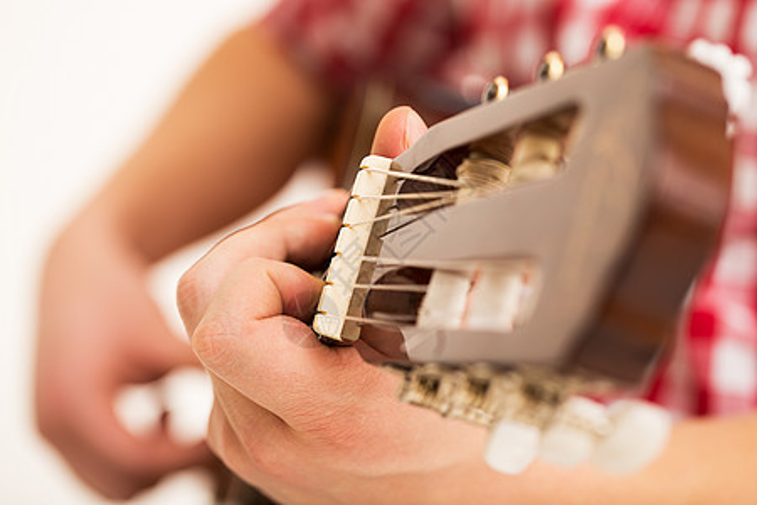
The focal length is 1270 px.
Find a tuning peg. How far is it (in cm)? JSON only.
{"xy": [633, 436], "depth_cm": 30.9}
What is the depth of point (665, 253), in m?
0.28
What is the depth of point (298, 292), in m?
0.38
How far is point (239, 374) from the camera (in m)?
0.37
